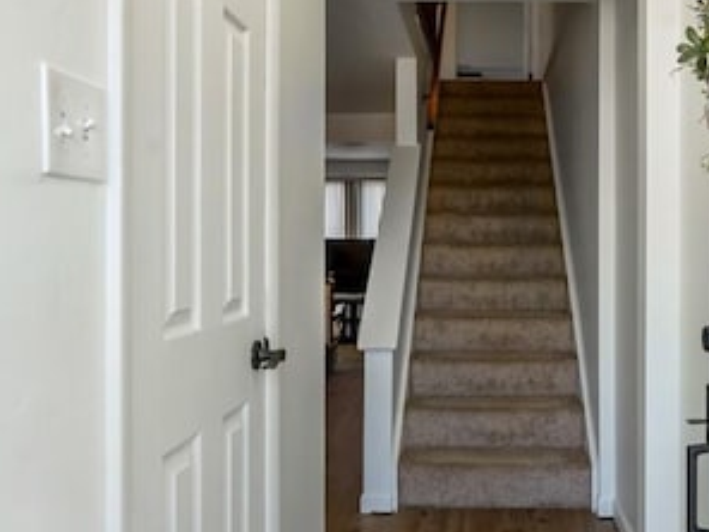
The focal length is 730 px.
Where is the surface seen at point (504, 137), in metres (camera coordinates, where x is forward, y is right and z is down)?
(5.31, 1.13, -0.96)

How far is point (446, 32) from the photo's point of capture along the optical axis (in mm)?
6611

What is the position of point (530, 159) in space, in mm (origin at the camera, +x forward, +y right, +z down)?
(5042, 1267, -762)

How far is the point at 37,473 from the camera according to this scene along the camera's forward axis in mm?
916

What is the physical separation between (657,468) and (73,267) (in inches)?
66.2

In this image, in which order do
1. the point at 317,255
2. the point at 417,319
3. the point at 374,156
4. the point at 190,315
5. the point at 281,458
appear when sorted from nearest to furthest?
the point at 190,315 < the point at 281,458 < the point at 317,255 < the point at 417,319 < the point at 374,156

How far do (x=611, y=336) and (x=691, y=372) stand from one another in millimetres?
1021

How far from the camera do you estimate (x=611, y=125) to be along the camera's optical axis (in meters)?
2.82

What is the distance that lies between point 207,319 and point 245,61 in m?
0.57

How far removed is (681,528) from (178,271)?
1580 mm

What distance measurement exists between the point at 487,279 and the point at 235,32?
3010mm

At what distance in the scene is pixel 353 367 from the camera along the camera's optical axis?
7483 millimetres

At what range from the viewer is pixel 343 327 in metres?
8.75

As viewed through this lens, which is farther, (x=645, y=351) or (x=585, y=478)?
(x=585, y=478)

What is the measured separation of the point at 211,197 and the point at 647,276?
1254 millimetres

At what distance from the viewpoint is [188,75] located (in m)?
1.32

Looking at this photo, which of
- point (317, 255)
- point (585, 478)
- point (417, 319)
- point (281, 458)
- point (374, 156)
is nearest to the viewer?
point (281, 458)

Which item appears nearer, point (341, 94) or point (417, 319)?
point (417, 319)

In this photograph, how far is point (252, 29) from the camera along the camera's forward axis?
164 centimetres

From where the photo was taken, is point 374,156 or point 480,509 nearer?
point 480,509

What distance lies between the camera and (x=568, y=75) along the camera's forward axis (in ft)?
13.9

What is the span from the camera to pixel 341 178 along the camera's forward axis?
1130 centimetres

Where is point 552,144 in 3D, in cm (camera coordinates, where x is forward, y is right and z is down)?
(502, 142, -87)
